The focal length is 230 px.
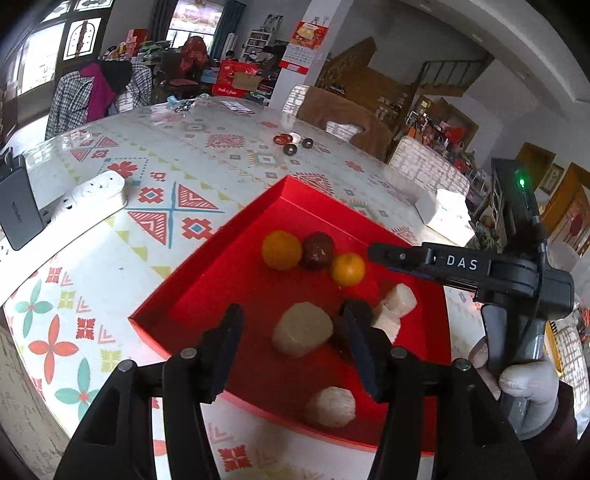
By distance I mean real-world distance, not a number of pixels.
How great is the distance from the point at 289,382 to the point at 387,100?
423.5 centimetres

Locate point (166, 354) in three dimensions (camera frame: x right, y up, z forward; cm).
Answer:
(-6.9, -5.7, 9.9)

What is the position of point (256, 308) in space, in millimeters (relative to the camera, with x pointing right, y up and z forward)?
(-29, -46, 171)

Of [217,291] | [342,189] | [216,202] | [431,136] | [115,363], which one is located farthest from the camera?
[431,136]

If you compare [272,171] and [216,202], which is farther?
[272,171]

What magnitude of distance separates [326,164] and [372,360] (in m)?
0.443

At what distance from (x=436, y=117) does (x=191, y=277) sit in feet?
11.754

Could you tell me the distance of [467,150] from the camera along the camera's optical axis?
3341 millimetres

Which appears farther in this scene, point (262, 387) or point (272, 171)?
point (272, 171)

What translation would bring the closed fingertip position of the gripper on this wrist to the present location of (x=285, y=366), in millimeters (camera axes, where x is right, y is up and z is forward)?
(-6, -48, 15)

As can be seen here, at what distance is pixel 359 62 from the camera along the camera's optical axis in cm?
303.5

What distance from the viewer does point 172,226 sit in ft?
0.654

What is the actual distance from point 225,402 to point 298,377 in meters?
0.054

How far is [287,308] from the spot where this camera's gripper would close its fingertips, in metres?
0.053

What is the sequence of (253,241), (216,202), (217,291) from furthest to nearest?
(216,202) > (253,241) > (217,291)

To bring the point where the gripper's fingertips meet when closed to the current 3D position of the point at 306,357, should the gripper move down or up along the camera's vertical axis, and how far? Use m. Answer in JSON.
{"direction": "down", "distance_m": 0.046}

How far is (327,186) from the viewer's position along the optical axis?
0.372 metres

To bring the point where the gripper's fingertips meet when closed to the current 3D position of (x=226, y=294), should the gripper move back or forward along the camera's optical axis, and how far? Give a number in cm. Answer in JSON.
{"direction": "forward", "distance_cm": 4.0}

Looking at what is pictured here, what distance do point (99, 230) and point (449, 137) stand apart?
3.504 m

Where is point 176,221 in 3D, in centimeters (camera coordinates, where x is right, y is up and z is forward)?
(-11.9, 2.7, 20.6)

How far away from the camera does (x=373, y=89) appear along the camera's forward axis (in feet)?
10.032

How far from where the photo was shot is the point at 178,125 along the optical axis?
0.372 metres

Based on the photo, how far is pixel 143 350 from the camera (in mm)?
117

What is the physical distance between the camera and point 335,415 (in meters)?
0.112

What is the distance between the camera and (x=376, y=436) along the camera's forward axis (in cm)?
12.0

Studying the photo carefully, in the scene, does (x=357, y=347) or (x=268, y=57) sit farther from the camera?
(x=268, y=57)

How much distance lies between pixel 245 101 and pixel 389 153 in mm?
636
